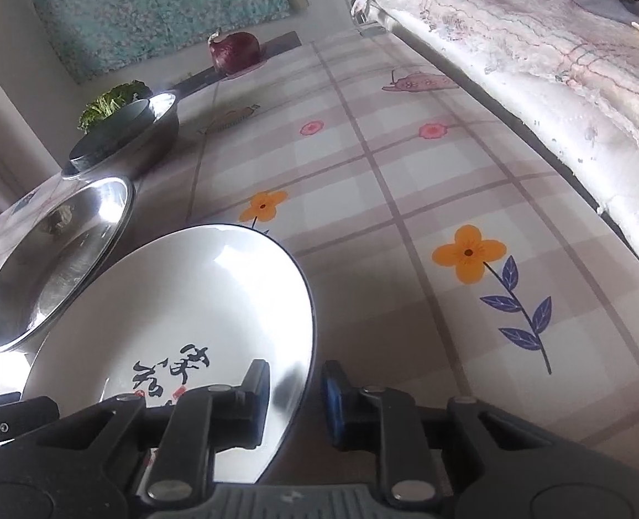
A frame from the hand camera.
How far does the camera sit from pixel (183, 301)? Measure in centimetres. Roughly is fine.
around 21 cm
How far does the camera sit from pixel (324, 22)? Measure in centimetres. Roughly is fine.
around 193 cm
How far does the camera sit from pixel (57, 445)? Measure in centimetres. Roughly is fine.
around 6 cm
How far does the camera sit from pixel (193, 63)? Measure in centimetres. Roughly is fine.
around 197 cm
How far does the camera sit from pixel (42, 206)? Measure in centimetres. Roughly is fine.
around 52 cm
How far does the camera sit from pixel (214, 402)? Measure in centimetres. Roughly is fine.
around 9 cm
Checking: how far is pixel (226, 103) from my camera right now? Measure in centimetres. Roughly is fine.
around 48 cm
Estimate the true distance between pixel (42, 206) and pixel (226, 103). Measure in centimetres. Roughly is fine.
around 33 cm
